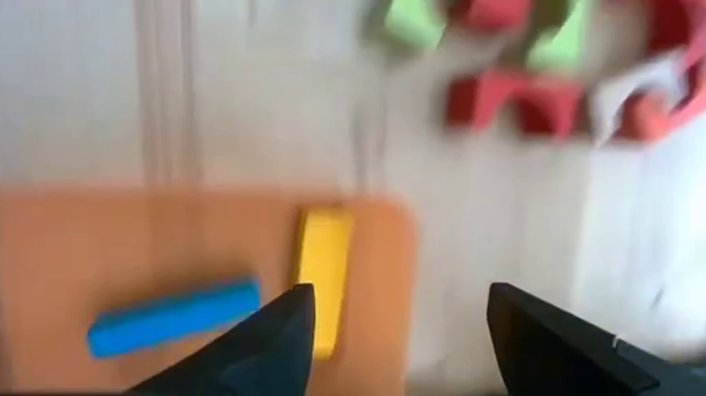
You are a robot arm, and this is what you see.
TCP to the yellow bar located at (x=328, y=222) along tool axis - 0.114 m
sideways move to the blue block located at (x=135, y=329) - Left by 0.118 m
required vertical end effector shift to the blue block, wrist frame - Down by 0.058 m
